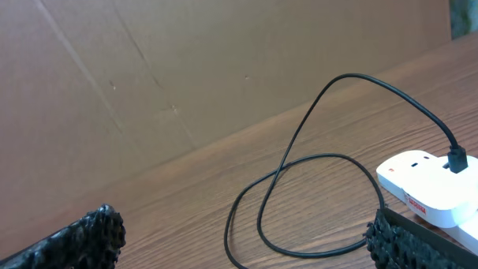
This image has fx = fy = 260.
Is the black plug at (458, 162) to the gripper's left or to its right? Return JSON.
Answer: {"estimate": "right"}
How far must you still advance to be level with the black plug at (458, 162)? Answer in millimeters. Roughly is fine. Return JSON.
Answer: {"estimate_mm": 119}
